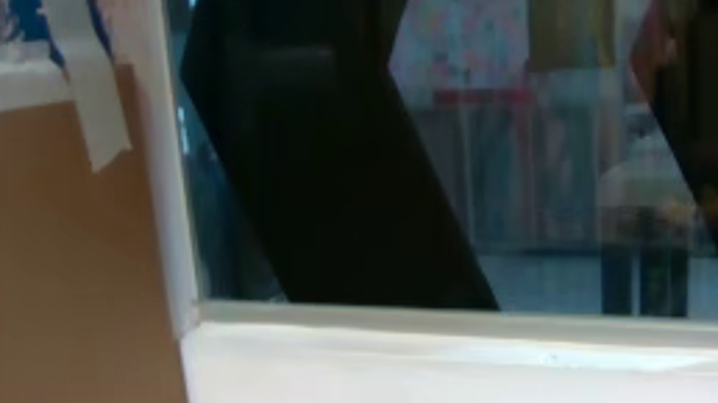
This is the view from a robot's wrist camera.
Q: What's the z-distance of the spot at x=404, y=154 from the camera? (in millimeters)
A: Maybe 799 mm.
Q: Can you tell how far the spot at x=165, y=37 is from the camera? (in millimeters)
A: Maybe 874 mm.
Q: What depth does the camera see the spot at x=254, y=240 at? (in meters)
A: Roughly 0.883 m from the viewpoint.
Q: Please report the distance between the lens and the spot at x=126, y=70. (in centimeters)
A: Roughly 82.7 cm.
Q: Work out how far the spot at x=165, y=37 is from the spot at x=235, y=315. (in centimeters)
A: Roughly 26.5 cm.
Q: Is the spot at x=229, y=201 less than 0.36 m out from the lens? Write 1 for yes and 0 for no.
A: 0
